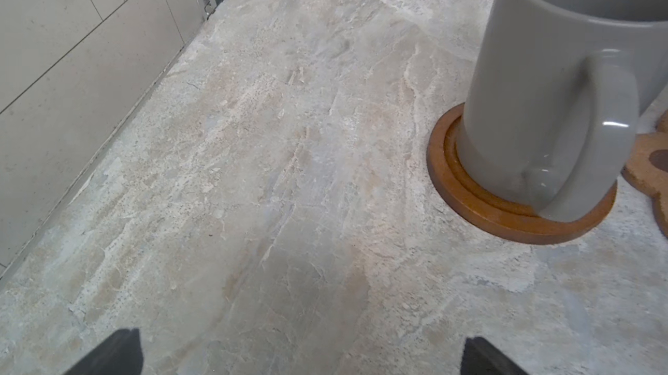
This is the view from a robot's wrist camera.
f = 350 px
how much further does the gripper need to advance to be level with the dark grey ceramic mug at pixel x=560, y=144 86 millimetres
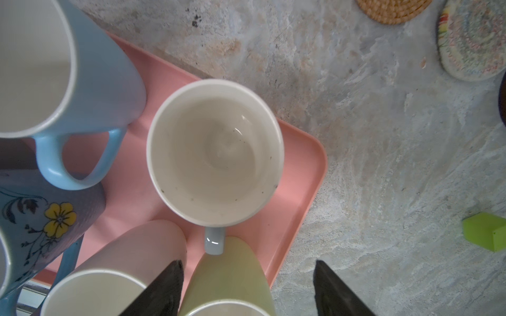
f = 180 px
how much further does the gripper need to advance to be level with the blue flowered mug at pixel x=48, y=215 37 millimetres
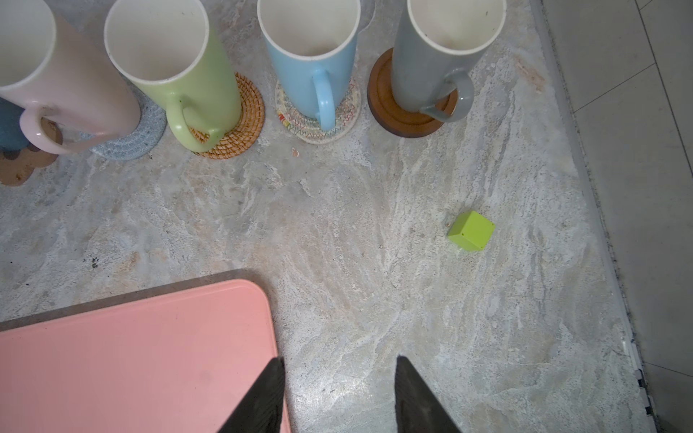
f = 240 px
how much further does the gripper need to advance to be level with the light green mug at pixel x=164, y=48 211 millimetres
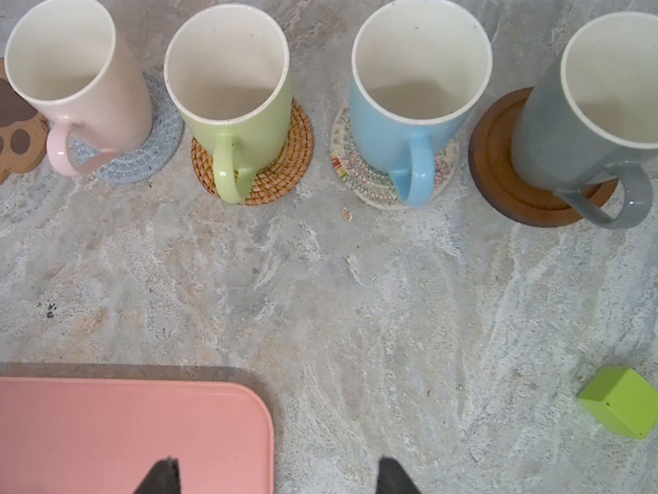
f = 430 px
how much further does the gripper need to advance to be level with the patterned coaster at pixel x=373, y=185 274 millimetres
